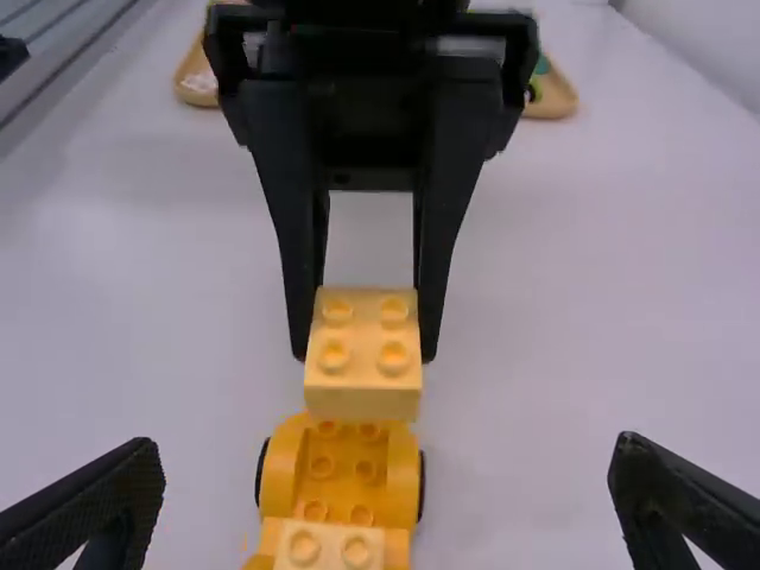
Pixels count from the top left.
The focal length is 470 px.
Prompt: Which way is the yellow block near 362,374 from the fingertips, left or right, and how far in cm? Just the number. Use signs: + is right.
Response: -0.6

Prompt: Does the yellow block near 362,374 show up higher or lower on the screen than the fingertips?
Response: higher

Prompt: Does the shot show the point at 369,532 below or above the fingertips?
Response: below

